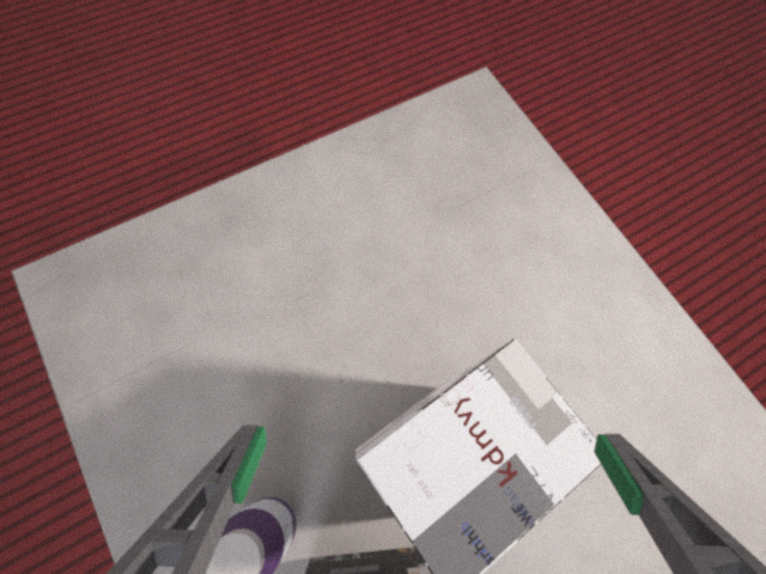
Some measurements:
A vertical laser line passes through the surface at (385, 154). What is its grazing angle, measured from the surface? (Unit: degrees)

90°.

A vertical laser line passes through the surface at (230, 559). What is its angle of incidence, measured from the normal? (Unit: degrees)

0°.

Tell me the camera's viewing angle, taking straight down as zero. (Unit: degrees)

20°.

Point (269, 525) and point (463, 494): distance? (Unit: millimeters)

160mm.

